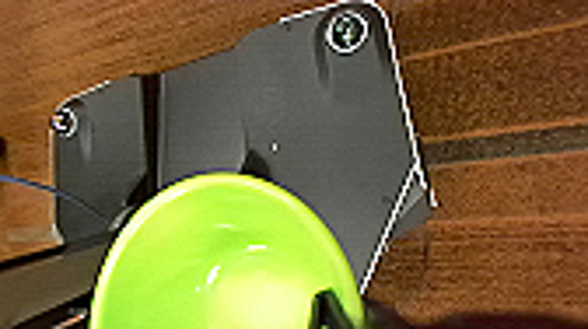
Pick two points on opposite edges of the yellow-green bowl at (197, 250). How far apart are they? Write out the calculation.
Actual size ≈ 10.7 cm
Edge pixels: (110, 250), (341, 250)
Size in the image = 341 − 110 = 231 px
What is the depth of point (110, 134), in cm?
59.6
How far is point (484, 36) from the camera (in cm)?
62.6
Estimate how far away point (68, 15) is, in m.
1.031
